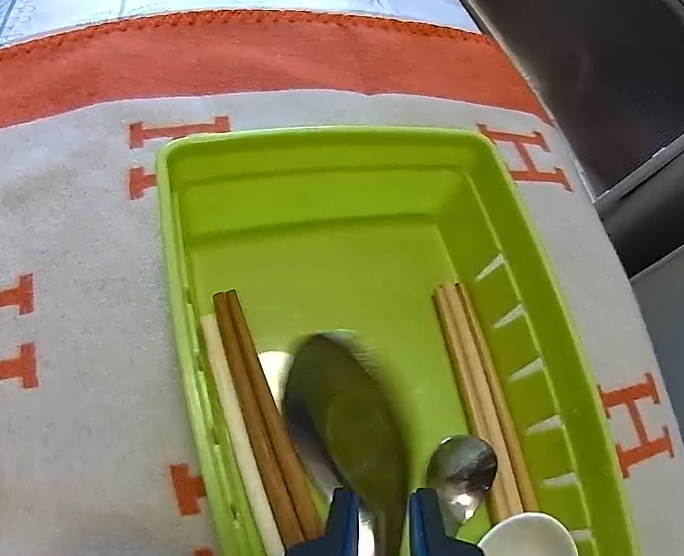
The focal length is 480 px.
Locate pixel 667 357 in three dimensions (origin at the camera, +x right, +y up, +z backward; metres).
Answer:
(0.410, -0.080, -0.498)

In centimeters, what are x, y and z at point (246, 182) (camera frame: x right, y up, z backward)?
(-3.2, 3.3, -15.9)

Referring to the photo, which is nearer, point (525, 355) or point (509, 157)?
point (525, 355)

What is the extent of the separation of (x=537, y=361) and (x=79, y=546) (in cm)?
16.7

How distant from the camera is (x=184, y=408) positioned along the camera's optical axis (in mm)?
147

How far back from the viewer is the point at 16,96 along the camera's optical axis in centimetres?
19.4

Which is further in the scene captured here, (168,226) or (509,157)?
(509,157)

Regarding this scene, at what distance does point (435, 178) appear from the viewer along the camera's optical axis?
0.606 feet

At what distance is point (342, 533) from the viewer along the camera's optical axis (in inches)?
3.62

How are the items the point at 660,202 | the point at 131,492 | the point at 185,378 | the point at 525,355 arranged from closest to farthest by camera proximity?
the point at 185,378 → the point at 131,492 → the point at 525,355 → the point at 660,202

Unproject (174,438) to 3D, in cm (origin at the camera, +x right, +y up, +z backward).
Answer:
(-5.5, -5.0, -14.2)

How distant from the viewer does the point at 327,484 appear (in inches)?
5.43

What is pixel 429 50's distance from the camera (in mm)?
271

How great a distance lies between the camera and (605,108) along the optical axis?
548 millimetres

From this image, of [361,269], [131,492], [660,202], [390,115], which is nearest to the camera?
[131,492]

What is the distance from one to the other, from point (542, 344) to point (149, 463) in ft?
0.450

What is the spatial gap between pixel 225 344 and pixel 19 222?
0.349 feet

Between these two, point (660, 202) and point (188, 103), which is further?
point (660, 202)

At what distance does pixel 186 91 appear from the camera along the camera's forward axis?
21.2cm

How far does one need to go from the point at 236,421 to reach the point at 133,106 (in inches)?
6.11

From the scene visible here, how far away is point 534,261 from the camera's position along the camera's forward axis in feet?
0.506

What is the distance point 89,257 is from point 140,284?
2.5 cm

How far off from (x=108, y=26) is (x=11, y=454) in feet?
0.758
